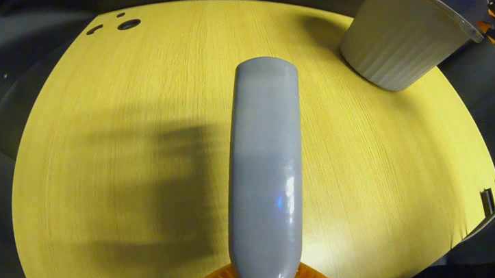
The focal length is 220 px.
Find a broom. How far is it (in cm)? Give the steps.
Position in the image: (265, 172)
Endpoints: (229, 230), (302, 230)
Apparent size = 302 - 229 = 73 px
Physical size ~ 3.6 cm
Depth = focal length * physical size / apparent size = 220 * 3.6 / 73 = 10.8 cm
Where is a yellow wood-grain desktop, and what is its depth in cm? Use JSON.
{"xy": [117, 137], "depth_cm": 23.7}
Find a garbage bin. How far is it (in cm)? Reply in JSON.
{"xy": [401, 38], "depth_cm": 24.5}
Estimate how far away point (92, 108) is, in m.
0.243
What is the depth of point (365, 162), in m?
0.292
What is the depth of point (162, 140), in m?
0.248
